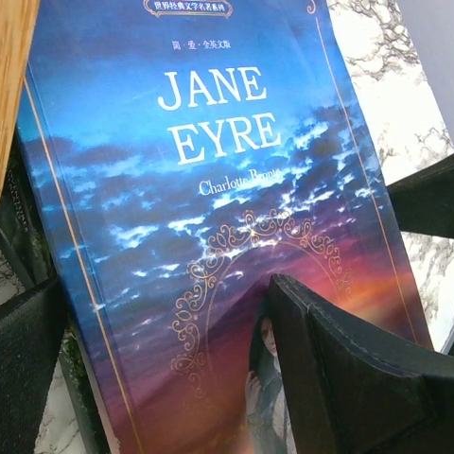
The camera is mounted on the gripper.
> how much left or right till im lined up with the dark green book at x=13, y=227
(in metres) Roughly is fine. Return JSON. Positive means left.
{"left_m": 0.07}
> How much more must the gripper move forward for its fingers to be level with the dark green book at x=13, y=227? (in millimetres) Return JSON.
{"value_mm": 40}
